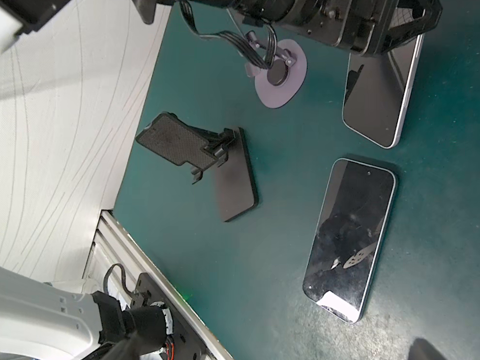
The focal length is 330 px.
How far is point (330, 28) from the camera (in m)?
0.206
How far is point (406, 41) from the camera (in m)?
0.231
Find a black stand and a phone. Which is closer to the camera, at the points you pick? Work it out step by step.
Black stand: pixel (183, 143), depth ≈ 40.5 cm
Phone: pixel (360, 186), depth ≈ 32.8 cm
Depths: 32.8 < 40.5
Answer: phone
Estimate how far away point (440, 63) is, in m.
0.305
